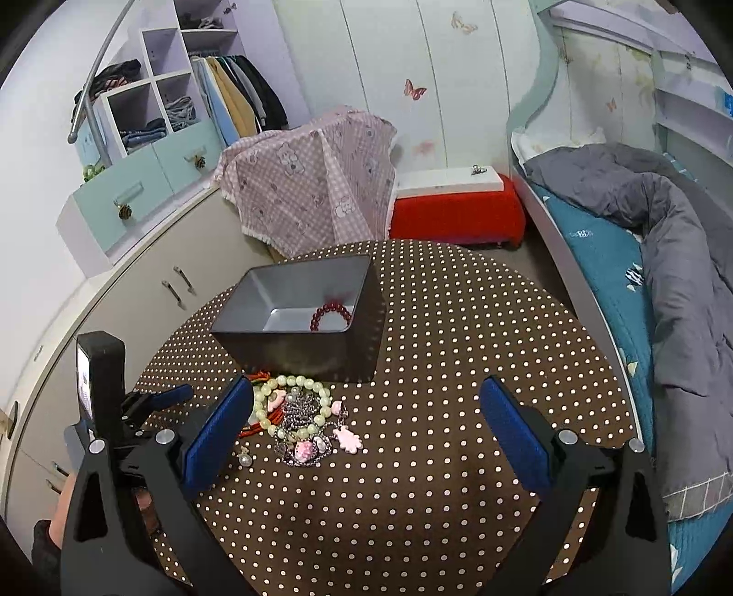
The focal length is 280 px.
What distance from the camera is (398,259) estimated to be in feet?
1.14

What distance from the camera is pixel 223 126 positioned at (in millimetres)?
975

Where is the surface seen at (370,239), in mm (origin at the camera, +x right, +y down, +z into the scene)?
(17, -219, 1017)

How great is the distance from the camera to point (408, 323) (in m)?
0.27

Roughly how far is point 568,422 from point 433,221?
1.32 metres

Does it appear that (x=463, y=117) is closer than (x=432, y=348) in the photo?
No

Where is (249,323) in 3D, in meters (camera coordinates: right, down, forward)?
(-0.126, 0.026, 0.289)

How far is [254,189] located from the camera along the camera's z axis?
3.331 ft

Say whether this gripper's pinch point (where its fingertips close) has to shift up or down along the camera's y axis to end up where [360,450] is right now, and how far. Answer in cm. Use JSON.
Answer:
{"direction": "down", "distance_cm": 7.6}

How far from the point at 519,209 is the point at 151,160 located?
1617mm

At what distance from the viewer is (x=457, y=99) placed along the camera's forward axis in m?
1.19

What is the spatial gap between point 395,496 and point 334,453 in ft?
0.19

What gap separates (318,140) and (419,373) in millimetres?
879

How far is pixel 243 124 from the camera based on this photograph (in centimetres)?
103.5

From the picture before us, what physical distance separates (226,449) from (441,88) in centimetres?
166.1

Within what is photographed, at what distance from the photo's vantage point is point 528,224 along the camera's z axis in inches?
54.81

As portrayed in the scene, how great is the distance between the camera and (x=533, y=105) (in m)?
1.06

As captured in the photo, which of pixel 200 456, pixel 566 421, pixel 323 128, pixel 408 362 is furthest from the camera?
pixel 323 128

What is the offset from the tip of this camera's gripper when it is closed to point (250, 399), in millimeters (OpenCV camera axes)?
(-46, 3, -29)

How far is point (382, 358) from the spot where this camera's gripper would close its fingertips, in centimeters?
12.2

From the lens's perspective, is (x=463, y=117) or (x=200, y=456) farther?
(x=463, y=117)

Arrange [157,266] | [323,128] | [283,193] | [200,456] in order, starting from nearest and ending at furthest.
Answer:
[200,456]
[157,266]
[323,128]
[283,193]

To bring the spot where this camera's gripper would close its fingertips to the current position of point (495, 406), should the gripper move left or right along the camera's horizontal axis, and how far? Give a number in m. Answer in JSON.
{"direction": "right", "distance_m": 0.047}

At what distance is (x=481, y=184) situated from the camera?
1.23 metres

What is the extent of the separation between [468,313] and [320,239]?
0.90 metres

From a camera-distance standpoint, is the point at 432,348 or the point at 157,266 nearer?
the point at 432,348

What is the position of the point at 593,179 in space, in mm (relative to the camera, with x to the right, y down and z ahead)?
(912, -477, 781)
